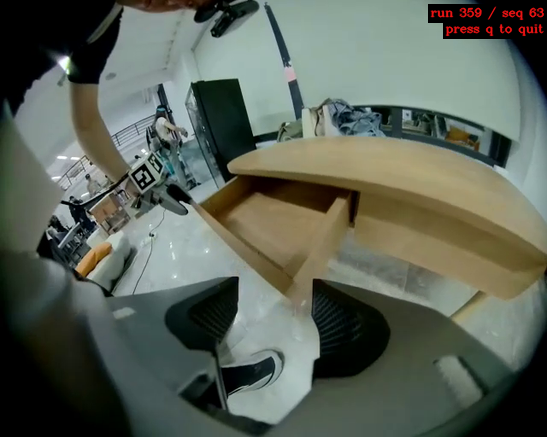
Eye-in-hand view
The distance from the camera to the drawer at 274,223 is 287 millimetres.
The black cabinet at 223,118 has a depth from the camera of 809 millimetres.
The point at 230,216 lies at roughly 355 millimetres from the camera.
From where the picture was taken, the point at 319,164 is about 206 millimetres away.
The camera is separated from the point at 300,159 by 257 millimetres.
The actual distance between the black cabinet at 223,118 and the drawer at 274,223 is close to 1001 millimetres.
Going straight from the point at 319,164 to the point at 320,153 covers 84 millimetres.
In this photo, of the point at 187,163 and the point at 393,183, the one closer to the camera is the point at 393,183.
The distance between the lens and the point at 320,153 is 267 millimetres.
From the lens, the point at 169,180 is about 321 millimetres away.
